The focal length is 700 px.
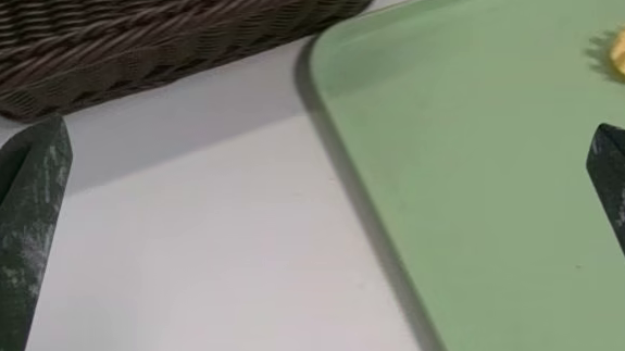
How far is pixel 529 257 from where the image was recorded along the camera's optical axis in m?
0.371

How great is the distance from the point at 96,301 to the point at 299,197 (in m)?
0.119

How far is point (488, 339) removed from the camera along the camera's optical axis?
35.1cm

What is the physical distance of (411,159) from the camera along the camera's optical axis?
1.285 feet

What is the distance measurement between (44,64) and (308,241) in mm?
159

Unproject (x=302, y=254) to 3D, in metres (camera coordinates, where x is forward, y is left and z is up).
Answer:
(0.367, 0.006, -0.041)

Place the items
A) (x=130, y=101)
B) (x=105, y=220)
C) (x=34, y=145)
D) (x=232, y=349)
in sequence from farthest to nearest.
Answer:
1. (x=130, y=101)
2. (x=105, y=220)
3. (x=232, y=349)
4. (x=34, y=145)

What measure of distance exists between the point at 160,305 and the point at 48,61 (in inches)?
5.21

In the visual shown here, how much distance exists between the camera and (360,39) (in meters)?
0.423

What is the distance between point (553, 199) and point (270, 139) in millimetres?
158

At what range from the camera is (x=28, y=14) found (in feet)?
1.326

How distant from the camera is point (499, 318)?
14.00 inches

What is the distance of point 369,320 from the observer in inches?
13.95

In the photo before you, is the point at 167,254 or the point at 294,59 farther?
the point at 294,59

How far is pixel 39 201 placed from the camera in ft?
0.347

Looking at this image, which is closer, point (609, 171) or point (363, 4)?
point (609, 171)

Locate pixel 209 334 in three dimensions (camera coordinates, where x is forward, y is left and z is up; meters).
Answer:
(0.346, 0.051, -0.078)

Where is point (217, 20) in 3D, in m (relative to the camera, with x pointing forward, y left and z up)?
(0.315, 0.043, 0.071)

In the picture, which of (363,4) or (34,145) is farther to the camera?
(363,4)

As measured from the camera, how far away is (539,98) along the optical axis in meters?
0.413

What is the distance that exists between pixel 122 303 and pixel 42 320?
1.57 inches

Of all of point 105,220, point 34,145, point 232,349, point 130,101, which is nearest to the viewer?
point 34,145

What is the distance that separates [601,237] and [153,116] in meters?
0.252
